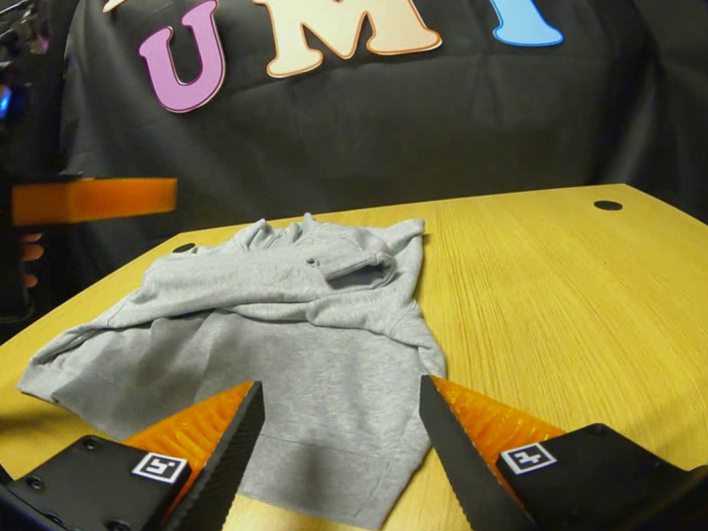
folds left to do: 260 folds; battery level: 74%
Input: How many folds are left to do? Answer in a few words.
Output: 260 folds
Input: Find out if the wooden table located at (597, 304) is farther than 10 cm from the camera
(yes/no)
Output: yes
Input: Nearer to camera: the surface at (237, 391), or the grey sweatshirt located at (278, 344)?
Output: the surface at (237, 391)
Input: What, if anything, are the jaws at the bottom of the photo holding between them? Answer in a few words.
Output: Nothing, the jaws are open
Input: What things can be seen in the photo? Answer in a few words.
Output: Garment, table, dark backdrop, letters, gripper fingers
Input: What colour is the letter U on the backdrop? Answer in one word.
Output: Purple
